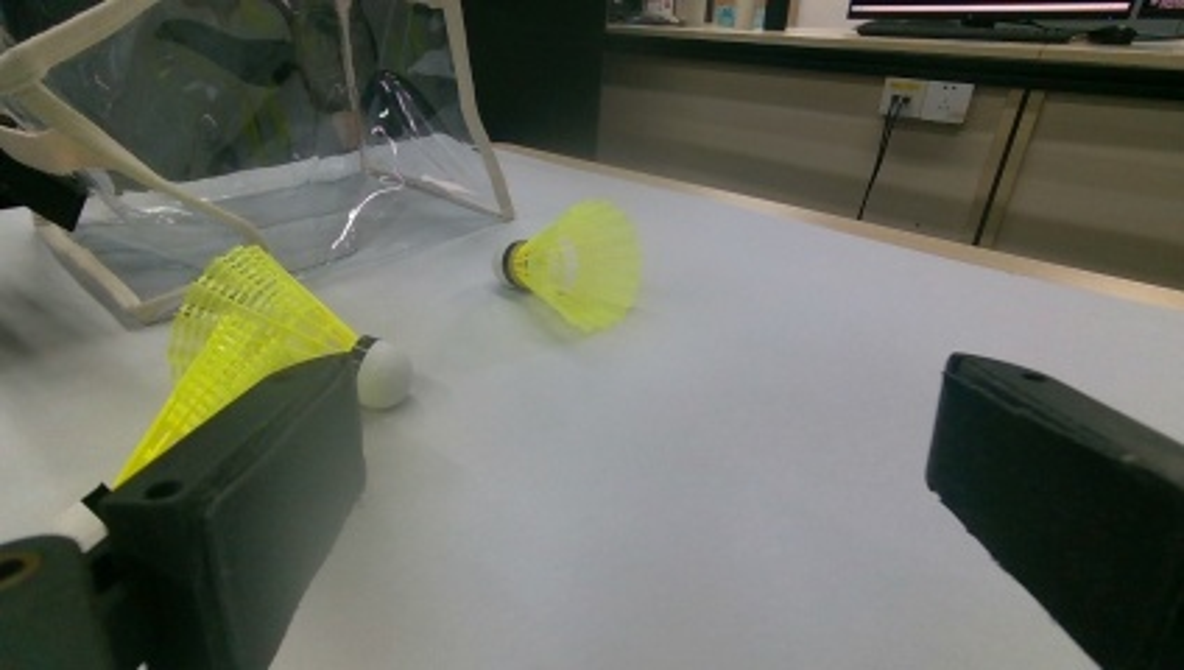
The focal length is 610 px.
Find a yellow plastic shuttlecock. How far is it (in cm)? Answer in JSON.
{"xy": [576, 263], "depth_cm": 33.2}
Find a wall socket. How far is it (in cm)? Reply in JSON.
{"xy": [939, 99], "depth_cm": 126.3}
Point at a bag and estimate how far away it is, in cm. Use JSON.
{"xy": [322, 113], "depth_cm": 36.0}
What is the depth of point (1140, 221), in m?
1.14
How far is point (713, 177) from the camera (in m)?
1.69
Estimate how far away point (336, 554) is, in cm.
18.2
